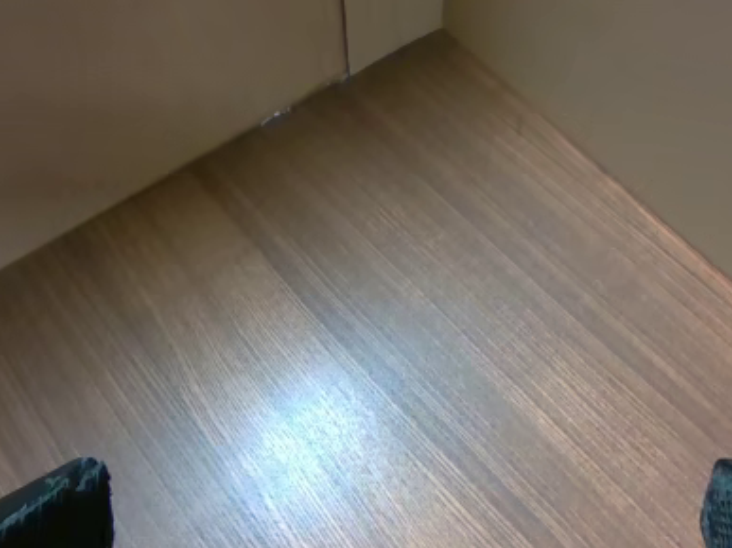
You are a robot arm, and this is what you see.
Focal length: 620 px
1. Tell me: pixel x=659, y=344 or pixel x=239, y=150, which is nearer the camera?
Pixel x=659, y=344
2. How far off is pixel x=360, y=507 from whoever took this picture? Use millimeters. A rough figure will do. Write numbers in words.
Four hundred seven millimetres
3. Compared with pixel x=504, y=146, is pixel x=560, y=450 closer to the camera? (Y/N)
Y
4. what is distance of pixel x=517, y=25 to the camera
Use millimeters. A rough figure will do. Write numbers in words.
Five hundred twenty-one millimetres
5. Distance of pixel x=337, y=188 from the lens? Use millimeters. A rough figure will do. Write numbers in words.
Five hundred thirty-seven millimetres
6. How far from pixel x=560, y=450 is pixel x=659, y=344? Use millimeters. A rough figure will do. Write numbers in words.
One hundred fifteen millimetres
